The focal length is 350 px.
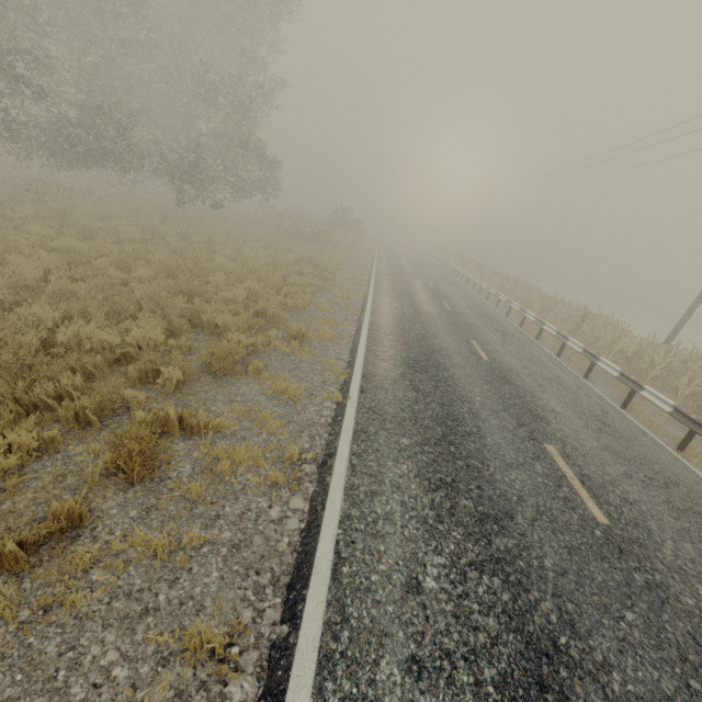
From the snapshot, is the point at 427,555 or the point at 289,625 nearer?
the point at 289,625

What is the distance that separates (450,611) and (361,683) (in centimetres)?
102

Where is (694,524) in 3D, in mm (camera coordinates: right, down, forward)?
(5166, 2612, 5273)

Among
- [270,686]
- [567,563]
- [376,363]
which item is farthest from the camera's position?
[376,363]

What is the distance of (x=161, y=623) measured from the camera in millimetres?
2717

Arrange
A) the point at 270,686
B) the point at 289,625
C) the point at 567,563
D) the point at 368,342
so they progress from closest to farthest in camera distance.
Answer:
1. the point at 270,686
2. the point at 289,625
3. the point at 567,563
4. the point at 368,342

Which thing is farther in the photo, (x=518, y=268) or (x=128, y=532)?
(x=518, y=268)

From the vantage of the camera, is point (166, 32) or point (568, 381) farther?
point (166, 32)

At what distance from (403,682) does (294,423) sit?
11.3 ft

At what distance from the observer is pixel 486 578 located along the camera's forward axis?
3.52 m

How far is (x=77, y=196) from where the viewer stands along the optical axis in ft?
60.2

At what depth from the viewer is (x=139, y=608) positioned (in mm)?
2773

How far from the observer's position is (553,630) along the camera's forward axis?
125 inches

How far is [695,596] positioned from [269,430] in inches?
215

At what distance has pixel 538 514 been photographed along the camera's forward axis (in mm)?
4551

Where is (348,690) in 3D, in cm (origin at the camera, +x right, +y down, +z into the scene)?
(-2, 240, 248)

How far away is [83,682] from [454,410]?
5.89 m

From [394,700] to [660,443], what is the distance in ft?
28.9

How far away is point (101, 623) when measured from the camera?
262 centimetres

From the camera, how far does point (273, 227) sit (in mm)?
28297

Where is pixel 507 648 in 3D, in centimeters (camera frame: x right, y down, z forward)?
(131, 250, 295)

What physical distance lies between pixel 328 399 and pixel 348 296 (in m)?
8.13

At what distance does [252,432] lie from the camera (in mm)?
5066
